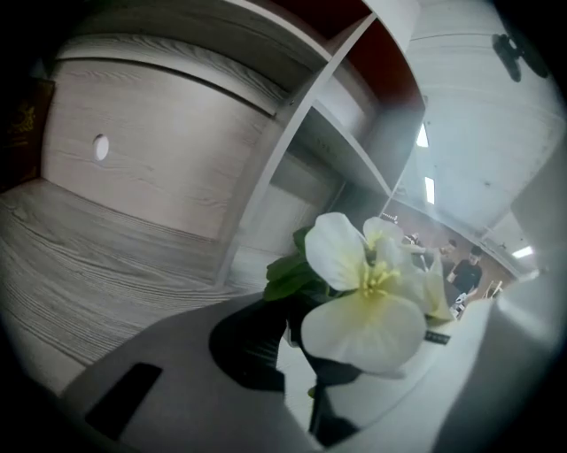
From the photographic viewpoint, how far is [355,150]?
161 millimetres

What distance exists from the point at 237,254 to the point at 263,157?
0.700 feet

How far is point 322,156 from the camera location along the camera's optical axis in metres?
0.264

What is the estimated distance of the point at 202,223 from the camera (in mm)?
252

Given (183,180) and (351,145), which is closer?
(351,145)

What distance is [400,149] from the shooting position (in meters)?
0.232

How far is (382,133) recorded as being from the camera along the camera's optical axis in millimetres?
274

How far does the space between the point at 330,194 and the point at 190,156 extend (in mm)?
333

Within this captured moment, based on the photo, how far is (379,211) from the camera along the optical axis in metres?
0.256

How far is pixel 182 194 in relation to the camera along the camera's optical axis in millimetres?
213

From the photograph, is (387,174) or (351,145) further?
(387,174)

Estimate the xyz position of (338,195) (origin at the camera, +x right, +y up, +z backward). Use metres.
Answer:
(0.154, 0.087, -0.360)

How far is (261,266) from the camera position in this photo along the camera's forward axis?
287 mm

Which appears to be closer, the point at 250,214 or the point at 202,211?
the point at 250,214

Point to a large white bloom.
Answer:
(368, 302)

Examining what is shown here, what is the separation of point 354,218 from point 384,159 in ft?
0.545

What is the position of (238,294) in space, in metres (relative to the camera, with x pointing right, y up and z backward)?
(-0.072, -0.107, -0.191)

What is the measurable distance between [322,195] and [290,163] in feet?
0.417
